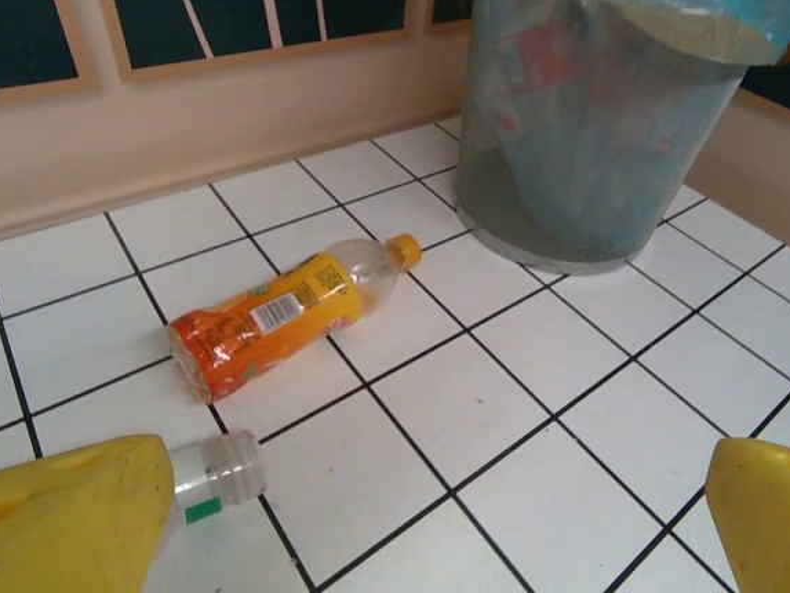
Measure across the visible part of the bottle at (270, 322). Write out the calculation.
Actual size ≈ 20.4 cm
Edges: (181, 367), (419, 248)
Apparent size = √((419 − 181)² + (367 − 248)²) = 266 px
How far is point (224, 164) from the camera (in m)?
0.60
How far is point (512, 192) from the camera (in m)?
0.50
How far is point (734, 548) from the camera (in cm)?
8.7
